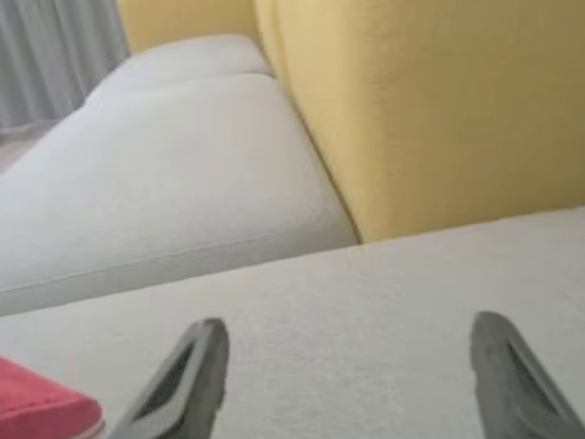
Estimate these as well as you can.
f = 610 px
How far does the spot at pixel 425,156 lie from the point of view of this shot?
600mm
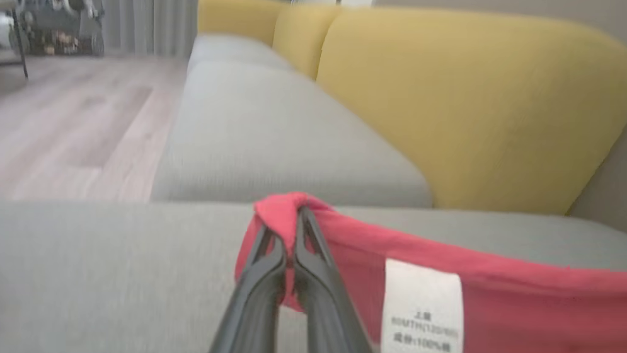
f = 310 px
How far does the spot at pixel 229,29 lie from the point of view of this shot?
2531mm
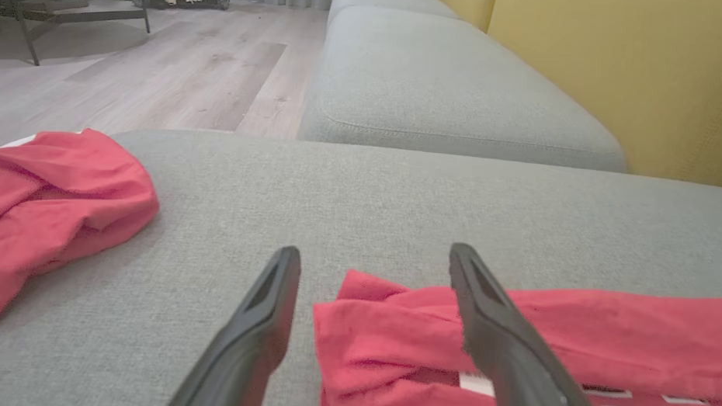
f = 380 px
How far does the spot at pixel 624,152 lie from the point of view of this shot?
689mm
